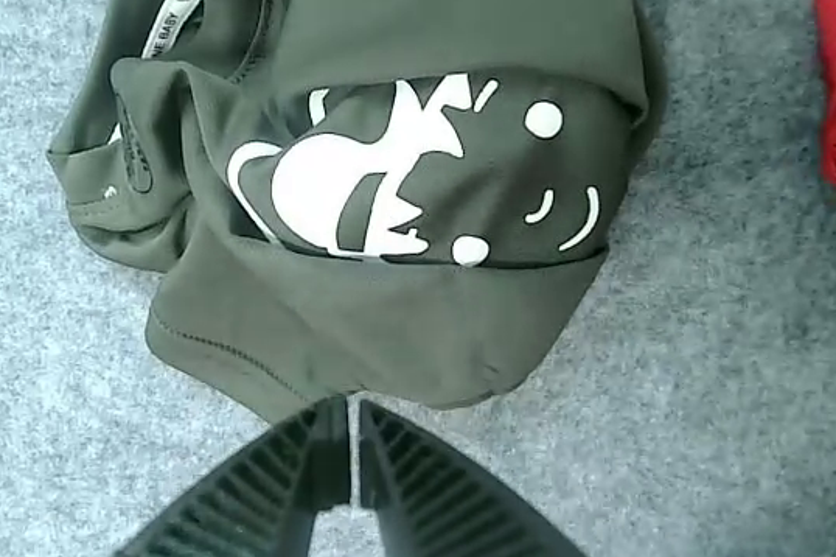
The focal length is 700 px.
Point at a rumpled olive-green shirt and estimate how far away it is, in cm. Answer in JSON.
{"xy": [407, 31], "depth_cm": 19.6}
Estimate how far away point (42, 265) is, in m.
0.269
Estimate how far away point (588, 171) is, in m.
0.195
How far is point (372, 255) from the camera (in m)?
0.209
